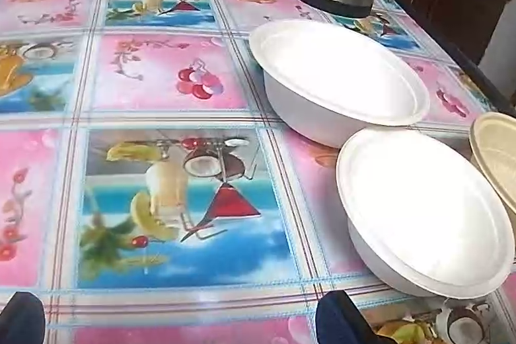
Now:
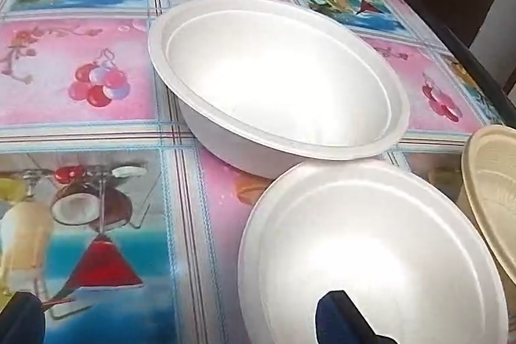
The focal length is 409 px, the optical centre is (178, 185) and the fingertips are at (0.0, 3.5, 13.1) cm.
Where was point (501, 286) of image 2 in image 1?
[508, 221]
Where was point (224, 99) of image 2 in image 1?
[308, 86]
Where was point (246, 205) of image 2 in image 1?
[321, 165]
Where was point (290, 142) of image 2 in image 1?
[358, 113]
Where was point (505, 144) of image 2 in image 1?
[502, 128]
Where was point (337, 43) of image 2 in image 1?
[375, 54]
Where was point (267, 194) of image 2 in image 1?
[345, 149]
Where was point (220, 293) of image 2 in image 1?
[314, 221]
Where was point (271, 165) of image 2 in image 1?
[339, 135]
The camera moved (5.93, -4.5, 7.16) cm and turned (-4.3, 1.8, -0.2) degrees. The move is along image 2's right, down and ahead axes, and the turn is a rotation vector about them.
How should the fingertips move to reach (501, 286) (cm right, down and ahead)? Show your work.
In image 1: (508, 221)
Lens distortion: too large to triangulate
Depth by eye ~ 14.2 cm
Right of the camera ~ 15.1 cm
Down from the camera ~ 4.7 cm
Offset = (right, down, depth) - fingertips = (15.1, 4.7, 14.2) - (0.0, 3.5, 13.1) = (15.1, 1.2, 1.1) cm
Would closing now pinch that exact spot? no
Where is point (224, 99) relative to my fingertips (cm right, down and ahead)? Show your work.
In image 1: (308, 86)
Lens distortion: too large to triangulate
Depth by eye ~ 25.6 cm
Right of the camera = (x - centre x) * depth / focal length = (224 - 178) * 25.6 / 409 = 2.9 cm
Down from the camera = (y - centre y) * depth / focal length = (99 - 185) * 25.6 / 409 = -5.4 cm
Offset = (right, down, depth) - fingertips = (2.9, -5.4, 25.6) - (0.0, 3.5, 13.1) = (2.9, -8.9, 12.5) cm
Would closing now pinch that exact spot? no
